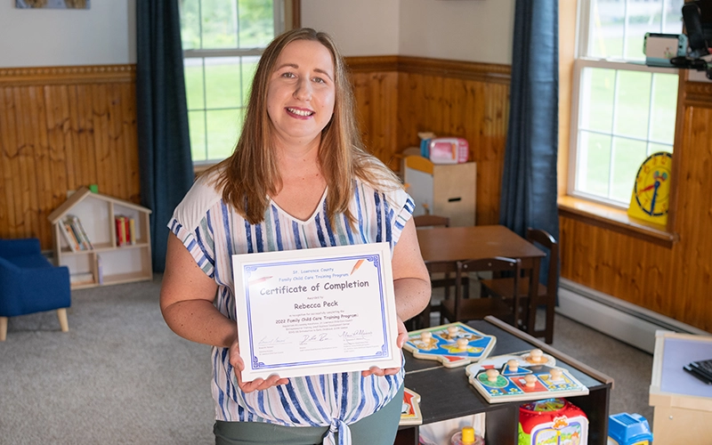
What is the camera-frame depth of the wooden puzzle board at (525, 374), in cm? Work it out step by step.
Edges: (465, 368), (588, 393)
Real span parallel to the image plane ≈ 40.1 cm
Span in pixels = √((588 - 465)² + (393 - 368)²) = 126 px
Focal length ≈ 800 px
Distance from the camera = focal length × real span / span in pixels = 800 × 40.1 / 126 = 254.6 cm
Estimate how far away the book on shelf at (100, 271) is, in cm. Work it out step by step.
Edges: (99, 254), (101, 285)
Real span parallel to the image plane ≈ 22.8 cm
Span in pixels = √((101 - 99)² + (285 - 254)²) = 31 px
Distance from the camera = focal length × real span / span in pixels = 800 × 22.8 / 31 = 588.4 cm
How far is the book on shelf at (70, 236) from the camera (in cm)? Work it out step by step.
Edges: (61, 220), (77, 251)
Real span parallel to the image plane ≈ 25.0 cm
Span in pixels = √((77 - 61)² + (251 - 220)²) = 35 px
Distance from the camera = focal length × real span / span in pixels = 800 × 25.0 / 35 = 571.4 cm
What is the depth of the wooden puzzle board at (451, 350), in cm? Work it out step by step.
Edges: (412, 353), (495, 336)
Real span parallel to the image plane ≈ 30.4 cm
Span in pixels = √((495 - 412)² + (353 - 336)²) = 85 px
Distance from the camera = focal length × real span / span in pixels = 800 × 30.4 / 85 = 286.1 cm
